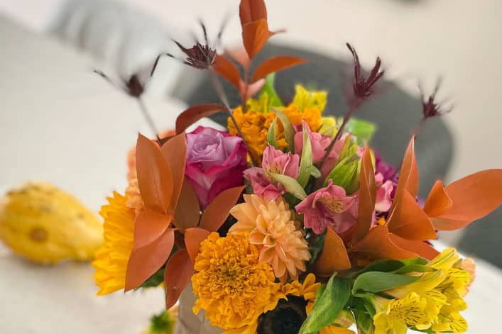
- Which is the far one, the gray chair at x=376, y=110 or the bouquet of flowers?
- The more distant is the gray chair.
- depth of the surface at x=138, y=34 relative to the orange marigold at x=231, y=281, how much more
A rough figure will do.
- 44 in, approximately.
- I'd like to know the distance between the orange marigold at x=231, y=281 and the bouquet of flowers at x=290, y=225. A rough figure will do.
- Looks like 2 in.
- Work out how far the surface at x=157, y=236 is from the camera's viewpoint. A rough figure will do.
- It's 26 in away.
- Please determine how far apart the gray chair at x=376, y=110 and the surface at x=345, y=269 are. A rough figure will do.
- 28 in
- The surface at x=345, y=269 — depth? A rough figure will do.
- About 26 in.
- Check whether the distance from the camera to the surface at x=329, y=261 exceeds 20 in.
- yes
